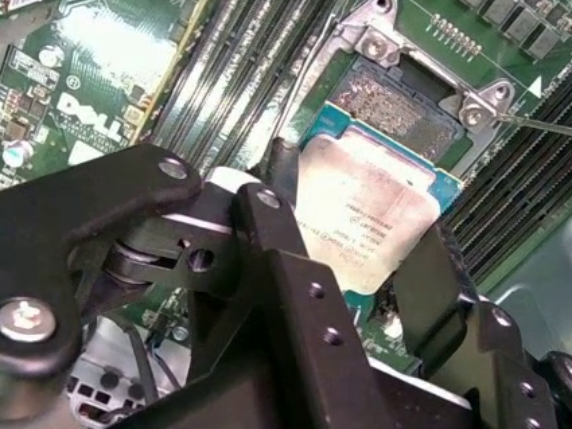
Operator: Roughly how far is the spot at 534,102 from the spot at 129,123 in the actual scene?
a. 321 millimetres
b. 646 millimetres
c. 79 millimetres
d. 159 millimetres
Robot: d.
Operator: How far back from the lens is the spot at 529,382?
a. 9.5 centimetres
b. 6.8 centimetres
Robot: a.
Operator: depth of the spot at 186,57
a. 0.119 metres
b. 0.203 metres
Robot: b.
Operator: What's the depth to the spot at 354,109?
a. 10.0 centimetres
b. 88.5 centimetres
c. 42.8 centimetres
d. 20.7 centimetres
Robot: d.
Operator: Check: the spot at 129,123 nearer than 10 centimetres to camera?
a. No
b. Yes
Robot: a.
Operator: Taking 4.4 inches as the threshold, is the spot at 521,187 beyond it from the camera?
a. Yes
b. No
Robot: a.
